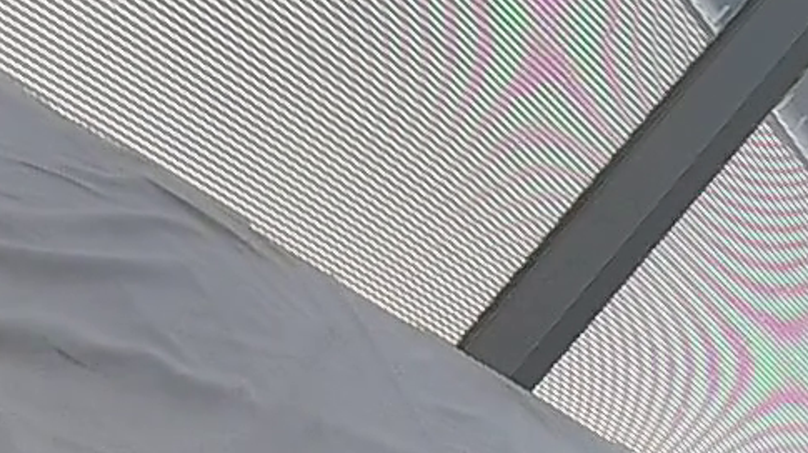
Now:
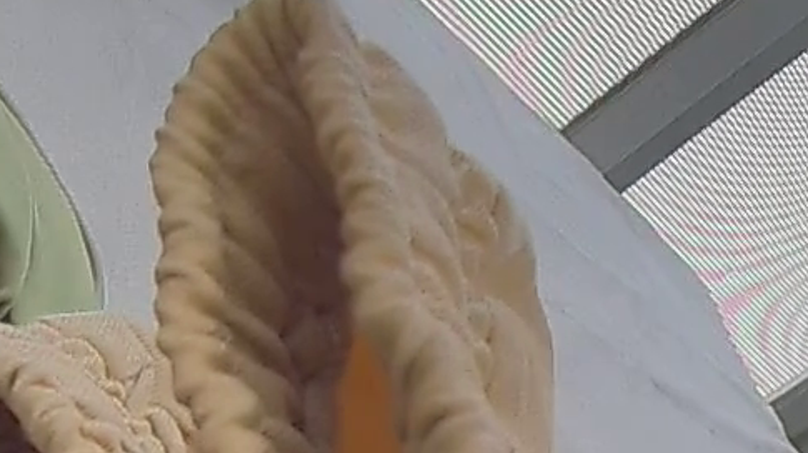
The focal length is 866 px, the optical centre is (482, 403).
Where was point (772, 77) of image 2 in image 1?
[672, 227]
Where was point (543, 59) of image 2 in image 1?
[444, 256]
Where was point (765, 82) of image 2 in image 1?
[667, 232]
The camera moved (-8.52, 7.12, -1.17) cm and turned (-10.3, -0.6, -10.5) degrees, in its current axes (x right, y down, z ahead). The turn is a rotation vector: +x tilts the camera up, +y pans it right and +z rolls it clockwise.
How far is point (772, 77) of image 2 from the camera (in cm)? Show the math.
Same point in image 1: (672, 227)
Lens distortion: too large to triangulate
Depth by eye ≈ 146.6 cm
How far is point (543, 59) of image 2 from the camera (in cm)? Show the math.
Same point in image 1: (444, 256)
Lens distortion: too large to triangulate
Depth by eye ≈ 145.2 cm
